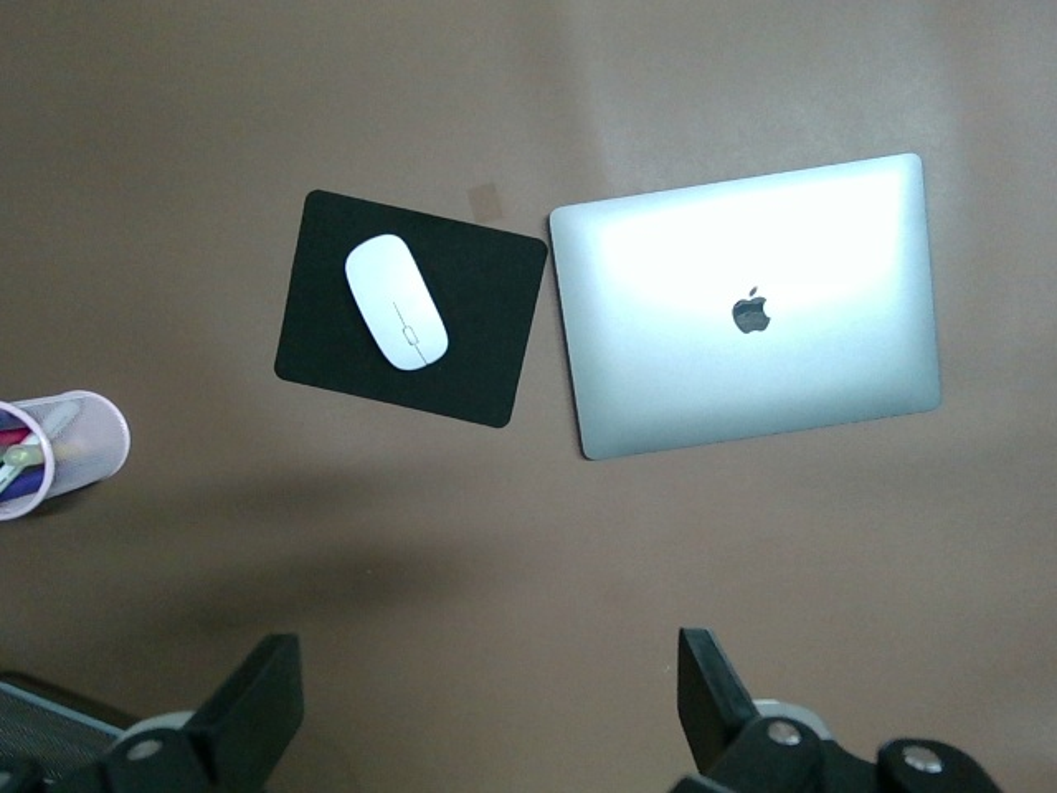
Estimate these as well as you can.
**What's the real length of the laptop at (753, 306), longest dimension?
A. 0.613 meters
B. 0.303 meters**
B.

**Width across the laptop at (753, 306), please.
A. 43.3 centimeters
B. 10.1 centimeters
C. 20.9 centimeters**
C.

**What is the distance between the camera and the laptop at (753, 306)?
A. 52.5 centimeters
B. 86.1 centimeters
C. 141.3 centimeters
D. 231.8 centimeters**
A.

